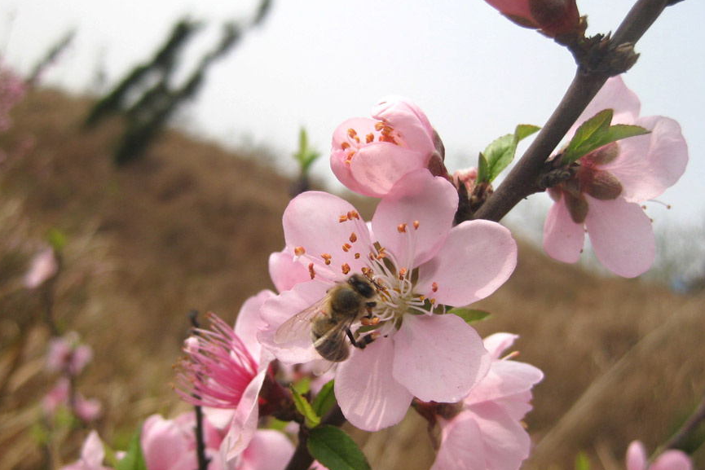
The actual distance between the bee at [334, 318] and the pink flower cluster at [616, 188] is close to 4.6 cm.
Judging from the image, the bee is about 1.6 cm long.
From the look of it, the pink flower cluster at [616, 188] is 8.9 cm from the camera.
